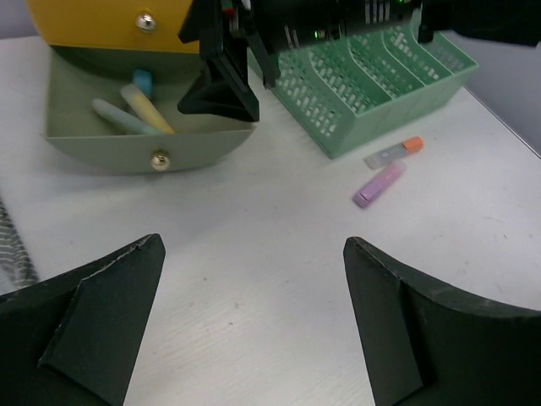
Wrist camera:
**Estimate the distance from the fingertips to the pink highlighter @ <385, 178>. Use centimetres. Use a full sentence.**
The pink highlighter @ <385, 178> is located 40.2 centimetres from the end effector's fingertips.

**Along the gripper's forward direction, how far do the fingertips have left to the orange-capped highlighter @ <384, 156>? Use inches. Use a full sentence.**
To be level with the orange-capped highlighter @ <384, 156>, the gripper must still advance 12.4 inches.

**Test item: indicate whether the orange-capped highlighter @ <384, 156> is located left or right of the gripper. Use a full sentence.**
Horizontally, the orange-capped highlighter @ <384, 156> is offset from the gripper to the right.

